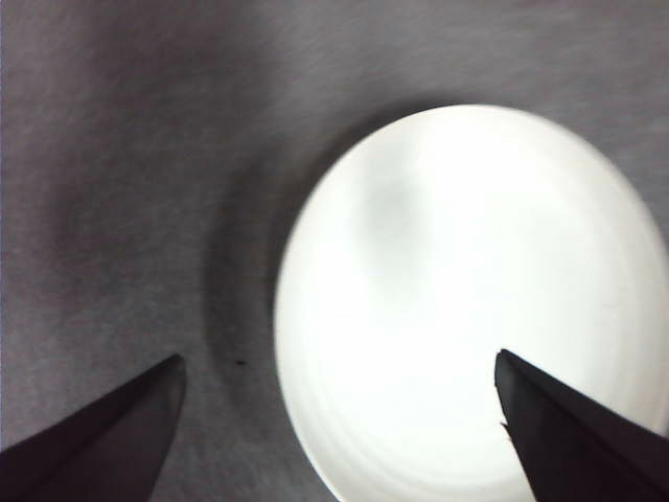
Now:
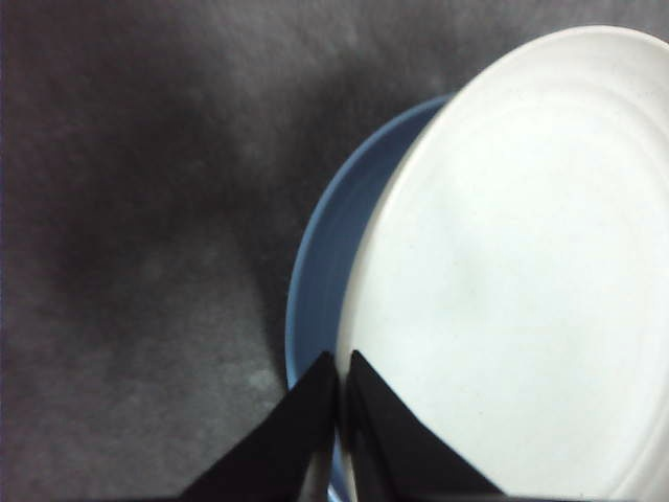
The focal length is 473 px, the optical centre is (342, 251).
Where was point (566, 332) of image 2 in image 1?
out of view
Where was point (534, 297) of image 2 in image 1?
out of view
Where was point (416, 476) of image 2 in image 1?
on the gripper
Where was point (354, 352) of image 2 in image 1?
on the gripper
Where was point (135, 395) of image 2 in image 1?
[650, 189]
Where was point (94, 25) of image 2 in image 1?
out of view
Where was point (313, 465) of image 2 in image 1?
on the gripper
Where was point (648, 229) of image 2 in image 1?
out of view
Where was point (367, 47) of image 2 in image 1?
out of view
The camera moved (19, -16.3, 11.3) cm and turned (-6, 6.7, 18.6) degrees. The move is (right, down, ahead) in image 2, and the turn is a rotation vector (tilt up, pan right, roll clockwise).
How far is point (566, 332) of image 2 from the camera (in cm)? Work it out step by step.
In image 1: out of view, so can't triangulate
Estimated depth: about 17.1 cm
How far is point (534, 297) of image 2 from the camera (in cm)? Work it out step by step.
In image 1: out of view, so can't triangulate
Estimated depth: about 16.3 cm
